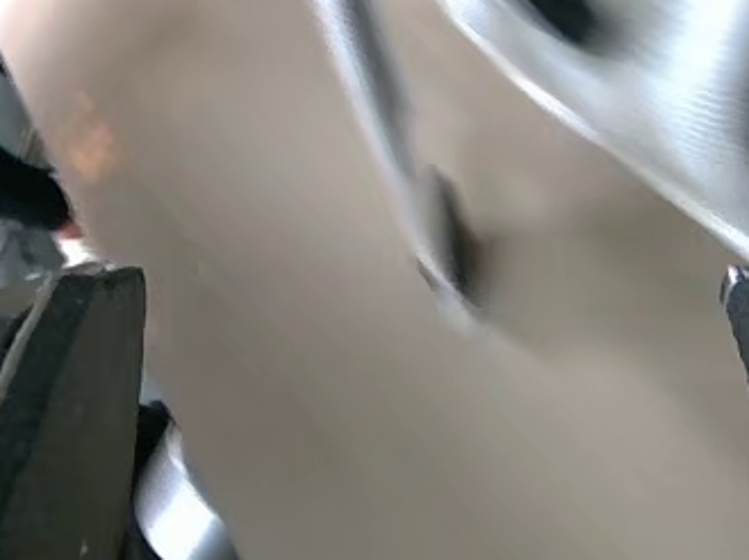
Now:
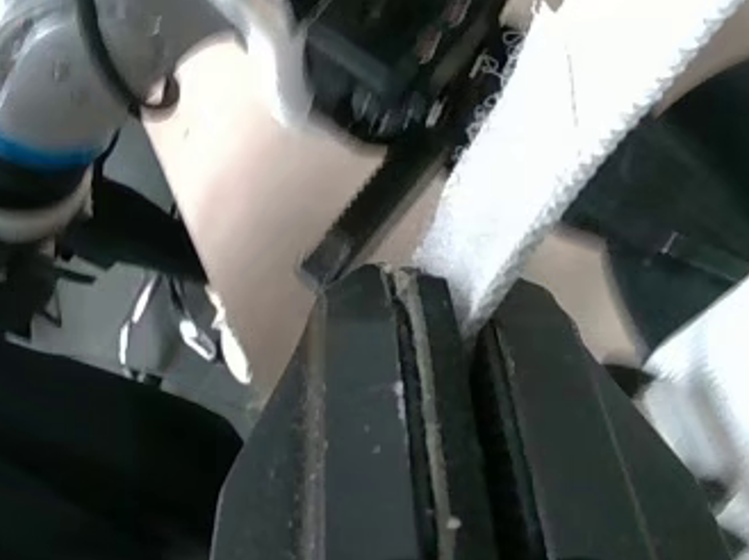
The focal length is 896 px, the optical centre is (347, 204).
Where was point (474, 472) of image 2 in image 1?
on the gripper
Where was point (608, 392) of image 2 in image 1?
on the gripper
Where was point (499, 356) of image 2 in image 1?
on the gripper
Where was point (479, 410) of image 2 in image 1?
on the gripper
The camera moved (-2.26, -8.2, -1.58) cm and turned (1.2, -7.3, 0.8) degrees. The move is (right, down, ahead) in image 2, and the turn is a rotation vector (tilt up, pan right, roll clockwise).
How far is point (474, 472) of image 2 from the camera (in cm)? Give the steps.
Same point in image 1: it moves with the camera, so can't triangulate
Depth by eye ~ 6.3 cm
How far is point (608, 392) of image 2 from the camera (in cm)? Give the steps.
Same point in image 1: it moves with the camera, so can't triangulate
Depth by eye ~ 6.9 cm
